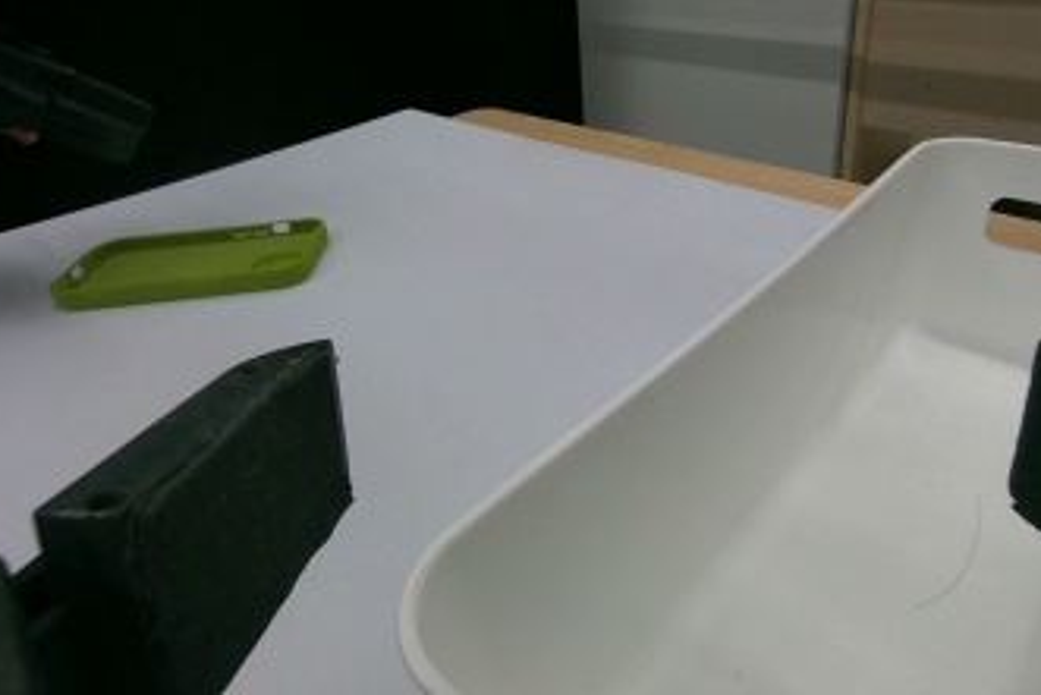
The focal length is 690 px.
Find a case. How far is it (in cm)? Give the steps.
Position in the image: (187, 262)
Opposite edges: (53, 280), (322, 250)
Size in pixels = sqrt((322 - 53)^2 + (280 - 250)^2) = 271 px
Actual size ≈ 15.8 cm
Distance from the camera = focal length * actual size / size in pixels = 690 * 15.8 / 271 = 40.2 cm
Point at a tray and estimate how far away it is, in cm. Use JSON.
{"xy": [923, 413], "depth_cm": 27.6}
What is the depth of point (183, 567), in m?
0.060
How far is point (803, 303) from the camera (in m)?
0.215
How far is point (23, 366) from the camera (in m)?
0.355
